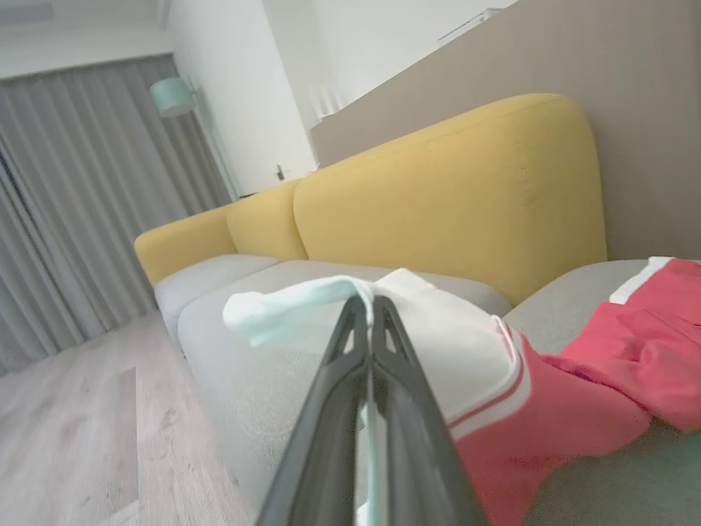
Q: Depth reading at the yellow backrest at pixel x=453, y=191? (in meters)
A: 0.79 m.
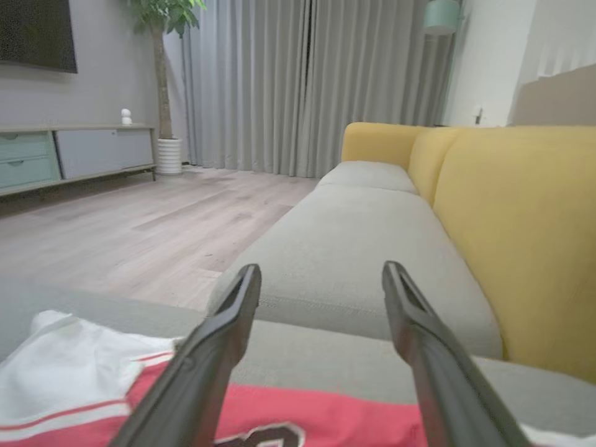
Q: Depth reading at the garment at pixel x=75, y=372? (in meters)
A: 0.28 m.
